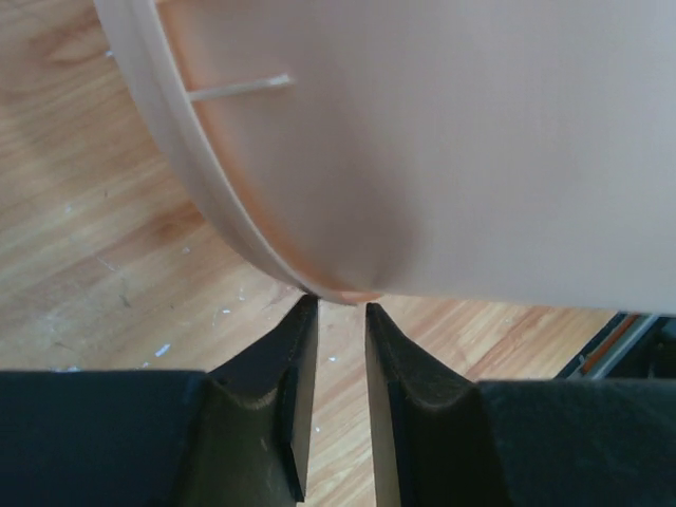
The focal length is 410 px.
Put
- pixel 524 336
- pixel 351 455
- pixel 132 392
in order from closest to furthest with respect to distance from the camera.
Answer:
pixel 132 392 → pixel 351 455 → pixel 524 336

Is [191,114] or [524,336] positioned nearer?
[191,114]

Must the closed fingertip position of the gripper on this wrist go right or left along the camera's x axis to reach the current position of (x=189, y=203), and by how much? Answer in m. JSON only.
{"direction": "left", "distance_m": 0.081}

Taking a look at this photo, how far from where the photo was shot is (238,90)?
9.4 centimetres

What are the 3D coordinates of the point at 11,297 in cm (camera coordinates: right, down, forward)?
(-15.3, 1.8, 18.7)

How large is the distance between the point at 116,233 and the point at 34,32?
0.095 m

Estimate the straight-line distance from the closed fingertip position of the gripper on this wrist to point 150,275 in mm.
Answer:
118

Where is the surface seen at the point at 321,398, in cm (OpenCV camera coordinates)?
(-1.4, 8.9, 26.0)

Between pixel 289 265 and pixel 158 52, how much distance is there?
6.4 centimetres

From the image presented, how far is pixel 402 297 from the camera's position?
282 mm

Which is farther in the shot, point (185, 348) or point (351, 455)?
point (351, 455)

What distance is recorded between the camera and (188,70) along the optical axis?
9.1 centimetres

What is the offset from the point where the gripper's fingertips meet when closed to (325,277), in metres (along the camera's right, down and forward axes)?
(-0.005, -0.012, -0.018)

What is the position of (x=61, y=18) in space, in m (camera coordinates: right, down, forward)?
(-0.130, -0.110, 0.187)

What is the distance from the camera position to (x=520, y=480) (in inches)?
1.15

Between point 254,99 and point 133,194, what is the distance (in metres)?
0.139

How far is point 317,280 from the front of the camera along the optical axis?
0.431 ft

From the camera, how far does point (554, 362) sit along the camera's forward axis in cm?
35.8

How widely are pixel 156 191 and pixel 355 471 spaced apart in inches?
8.50

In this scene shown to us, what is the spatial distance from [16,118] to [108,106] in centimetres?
3.8

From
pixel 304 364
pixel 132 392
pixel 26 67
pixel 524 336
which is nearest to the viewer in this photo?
pixel 132 392

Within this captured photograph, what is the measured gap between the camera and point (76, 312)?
19.8cm

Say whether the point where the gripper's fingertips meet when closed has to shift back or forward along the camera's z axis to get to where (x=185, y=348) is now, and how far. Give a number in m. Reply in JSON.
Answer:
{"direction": "forward", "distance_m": 0.073}

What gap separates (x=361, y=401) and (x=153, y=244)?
163 mm

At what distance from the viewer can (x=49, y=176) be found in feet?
0.622

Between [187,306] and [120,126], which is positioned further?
[187,306]

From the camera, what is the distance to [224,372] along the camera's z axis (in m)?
0.080
